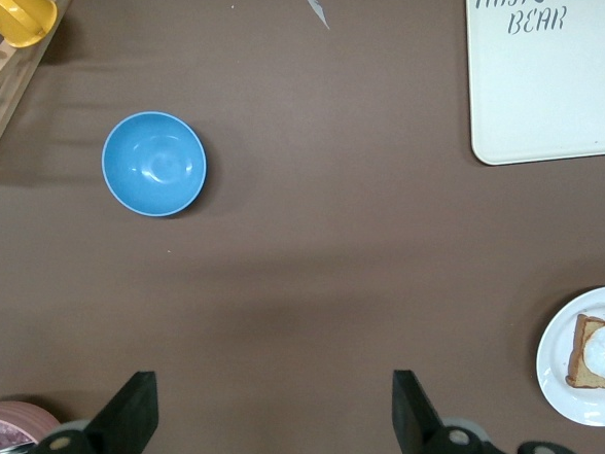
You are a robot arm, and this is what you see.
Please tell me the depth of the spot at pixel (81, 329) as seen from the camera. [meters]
I'd say 0.589 meters.
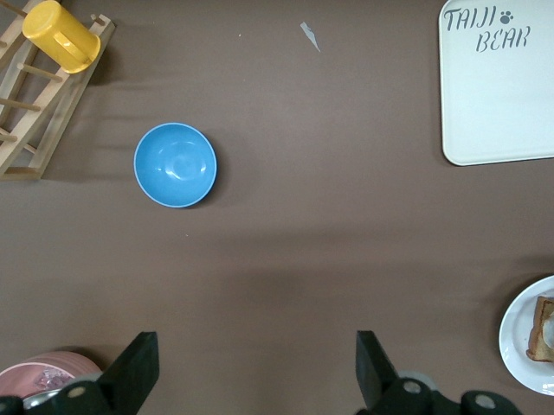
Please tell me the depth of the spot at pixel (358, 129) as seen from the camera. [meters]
I'd say 0.557 meters.
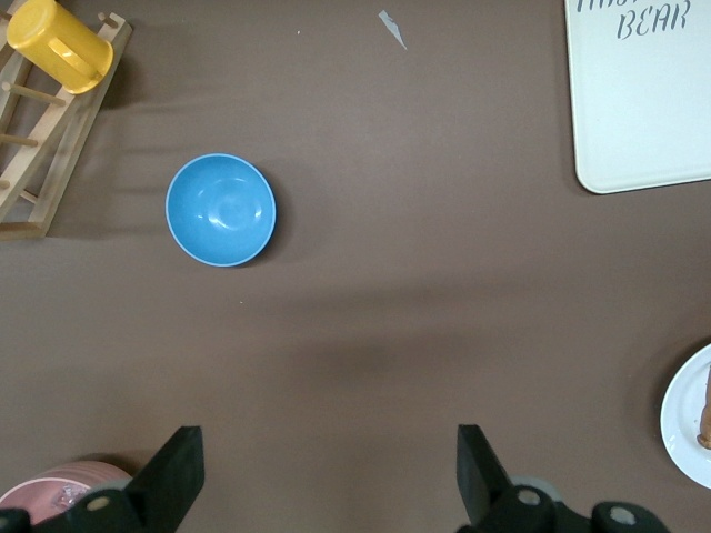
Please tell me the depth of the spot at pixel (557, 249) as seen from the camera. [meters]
I'd say 0.547 meters.
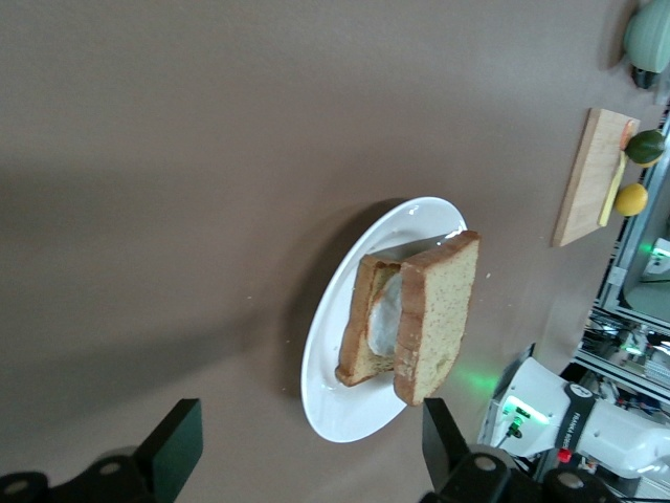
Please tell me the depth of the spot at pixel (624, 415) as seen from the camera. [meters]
I'd say 0.698 meters.
